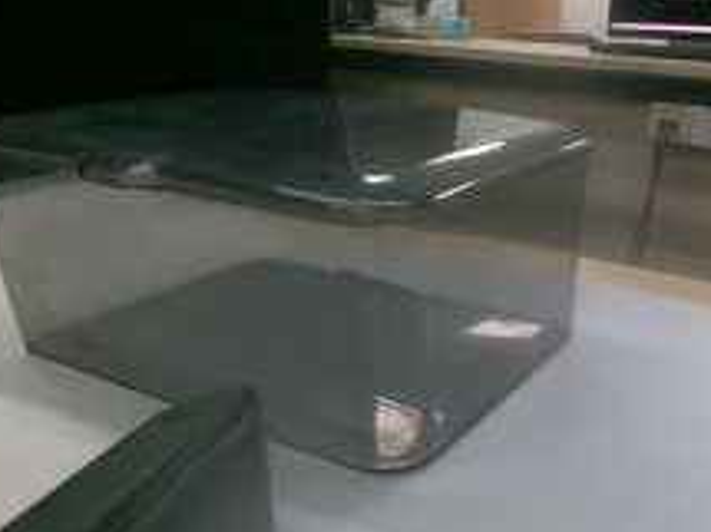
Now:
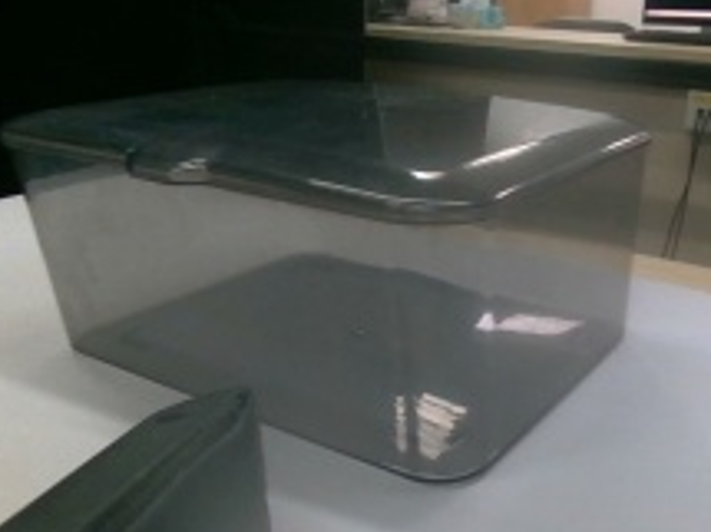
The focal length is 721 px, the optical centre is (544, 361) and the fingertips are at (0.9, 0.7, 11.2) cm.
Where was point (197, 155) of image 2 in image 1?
[147, 158]
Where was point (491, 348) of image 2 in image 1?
[433, 346]
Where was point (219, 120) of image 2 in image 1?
[172, 126]
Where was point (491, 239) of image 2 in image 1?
[430, 240]
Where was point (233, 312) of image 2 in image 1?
[186, 313]
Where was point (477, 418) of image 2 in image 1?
[422, 412]
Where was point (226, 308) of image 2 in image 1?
[179, 309]
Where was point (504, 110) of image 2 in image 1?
[465, 119]
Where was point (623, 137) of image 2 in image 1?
[566, 144]
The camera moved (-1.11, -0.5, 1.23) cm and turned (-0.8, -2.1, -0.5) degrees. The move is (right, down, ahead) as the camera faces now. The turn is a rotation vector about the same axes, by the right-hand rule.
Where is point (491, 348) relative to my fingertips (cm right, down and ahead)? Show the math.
In image 1: (433, 346)
Lens distortion: small
With the camera's turn undone = (433, 346) rotated by (0.8, 2.1, 0.5) degrees = (460, 335)
Shift in x = 460 - 491 = -31 px
Pixels from centre = 460 - 544 = -84 px
Depth = (focal length · move right - pixels from centre · move ahead) / shift = (721 · (-1.11) - (-84) · 1.23) / (-31) = (-800.31 - (-103.32)) / (-31) = -696.99 / (-31) = 22.5 cm
Right of the camera = (x - centre x) · depth / focal length = (491 - 544) · 22.5 / 721 = -1.7 cm
Down from the camera = (y - centre y) · depth / focal length = (348 - 361) · 22.5 / 721 = -0.4 cm
Offset = (right, down, depth) - fingertips = (-1.7, -0.4, 22.5) - (0.9, 0.7, 11.2) = (-2.6, -1.1, 11.3) cm
Between the fingers? no
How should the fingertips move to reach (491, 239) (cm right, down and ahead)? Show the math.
In image 1: (430, 240)
Lens distortion: small
With the camera's turn undone = (430, 240) rotated by (0.8, 2.1, 0.5) degrees = (458, 229)
Shift in x = 458 - 491 = -33 px
Pixels from centre = 458 - 544 = -86 px
Depth = (focal length · move right - pixels from centre · move ahead) / shift = (721 · (-1.11) - (-86) · 1.23) / (-33) = (-800.31 - (-105.78)) / (-33) = -694.53 / (-33) = 21.0 cm
Right of the camera = (x - centre x) · depth / focal length = (491 - 544) · 21.0 / 721 = -1.5 cm
Down from the camera = (y - centre y) · depth / focal length = (239 - 361) · 21.0 / 721 = -3.6 cm
Offset = (right, down, depth) - fingertips = (-1.5, -3.6, 21.0) - (0.9, 0.7, 11.2) = (-2.4, -4.3, 9.8) cm
Between the fingers? no
